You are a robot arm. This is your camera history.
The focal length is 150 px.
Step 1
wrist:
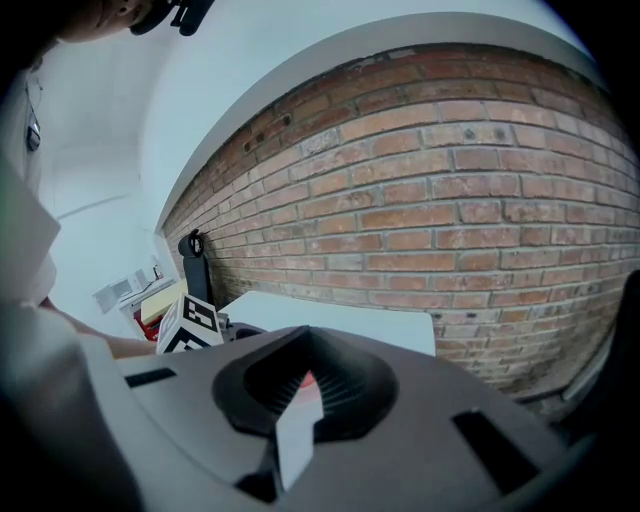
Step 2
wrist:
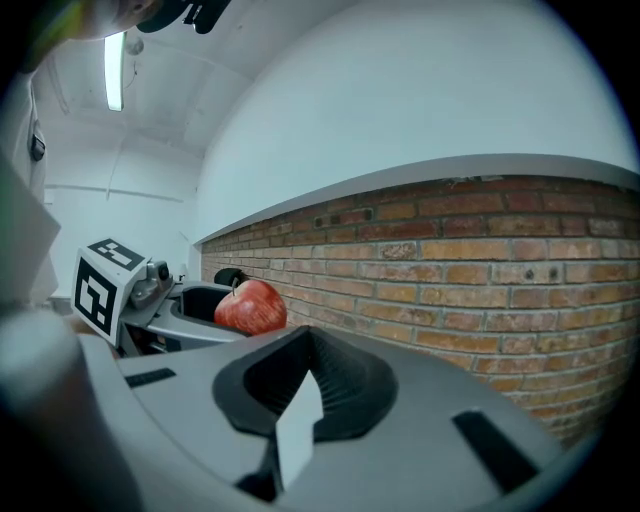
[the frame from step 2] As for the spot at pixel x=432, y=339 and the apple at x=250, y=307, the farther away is the spot at pixel x=432, y=339.
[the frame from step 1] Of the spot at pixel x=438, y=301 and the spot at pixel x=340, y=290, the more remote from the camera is the spot at pixel x=340, y=290.
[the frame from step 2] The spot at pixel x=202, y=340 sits 9 centimetres from the camera.
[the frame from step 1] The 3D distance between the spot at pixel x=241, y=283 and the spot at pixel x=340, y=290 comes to 58 centimetres.
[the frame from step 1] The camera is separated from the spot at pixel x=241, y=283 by 77 centimetres.
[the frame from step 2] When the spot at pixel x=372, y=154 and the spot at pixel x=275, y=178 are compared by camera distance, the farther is the spot at pixel x=275, y=178.
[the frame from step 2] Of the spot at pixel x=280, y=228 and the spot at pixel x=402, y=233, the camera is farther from the spot at pixel x=280, y=228.
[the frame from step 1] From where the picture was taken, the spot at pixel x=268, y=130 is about 39 centimetres away.
